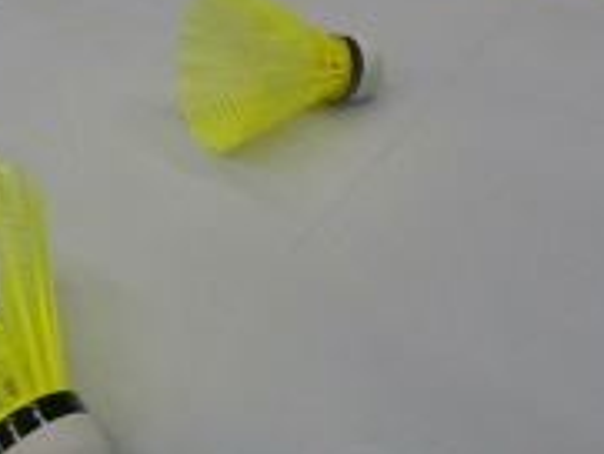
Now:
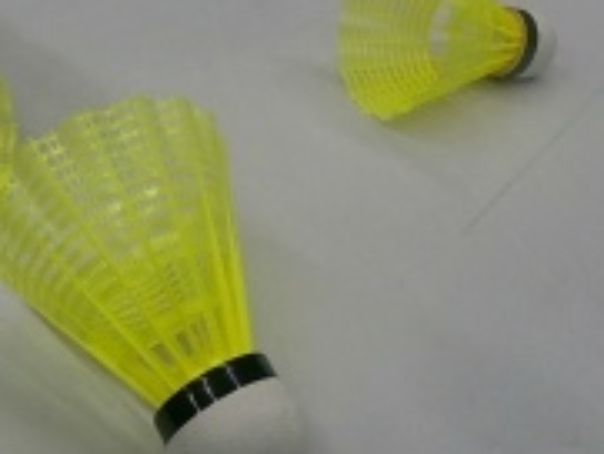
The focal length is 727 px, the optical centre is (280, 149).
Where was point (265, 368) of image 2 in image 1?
[73, 404]
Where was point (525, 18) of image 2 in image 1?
[350, 44]
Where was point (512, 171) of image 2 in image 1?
[341, 190]
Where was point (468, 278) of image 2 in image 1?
[293, 296]
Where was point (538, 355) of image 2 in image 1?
[352, 361]
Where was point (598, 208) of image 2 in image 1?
[418, 217]
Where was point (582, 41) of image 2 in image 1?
[416, 60]
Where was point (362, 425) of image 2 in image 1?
[182, 446]
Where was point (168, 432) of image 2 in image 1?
out of view
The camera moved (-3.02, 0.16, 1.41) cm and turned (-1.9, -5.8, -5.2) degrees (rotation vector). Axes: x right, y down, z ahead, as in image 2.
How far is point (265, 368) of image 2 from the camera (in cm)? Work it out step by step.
In image 1: (73, 404)
Lens distortion: small
Corrected for the turn = (73, 404) rotated by (1.9, 5.8, 5.2) degrees = (132, 356)
Parallax in x = 132 − 265 = -133 px
Pixels from centre = 132 − 280 = -148 px
Depth = (focal length × move right − pixels from centre × move ahead) ÷ parallax = (727 × (-3.02) − (-148) × 1.41) ÷ (-133) = (-2195.54 − (-208.68)) ÷ (-133) = -1986.86 ÷ (-133) = 14.9 cm
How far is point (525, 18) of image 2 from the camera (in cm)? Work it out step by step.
In image 1: (350, 44)
Lens distortion: small
Corrected for the turn = (350, 44) rotated by (1.9, 5.8, 5.2) degrees = (436, 28)
Parallax in x = 436 − 525 = -89 px
Pixels from centre = 436 − 280 = 156 px
Depth = (focal length × move right − pixels from centre × move ahead) ÷ parallax = (727 × (-3.02) − 156 × 1.41) ÷ (-89) = (-2195.54 − 219.96) ÷ (-89) = -2415.5 ÷ (-89) = 27.1 cm
